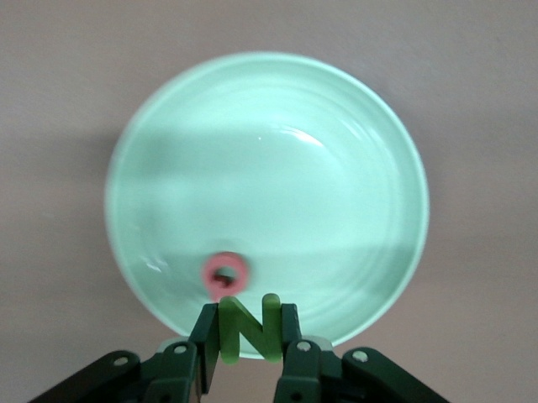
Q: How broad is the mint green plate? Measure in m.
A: Approx. 0.194 m
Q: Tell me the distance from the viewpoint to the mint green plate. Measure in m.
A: Approx. 0.213 m
